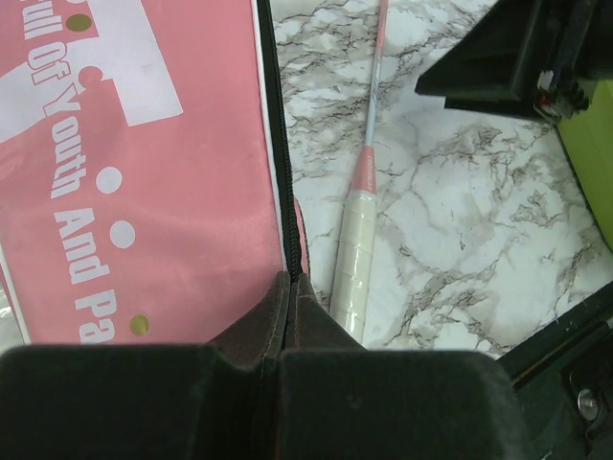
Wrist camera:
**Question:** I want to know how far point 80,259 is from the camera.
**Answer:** Roughly 154 millimetres.

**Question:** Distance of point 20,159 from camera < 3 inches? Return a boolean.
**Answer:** False

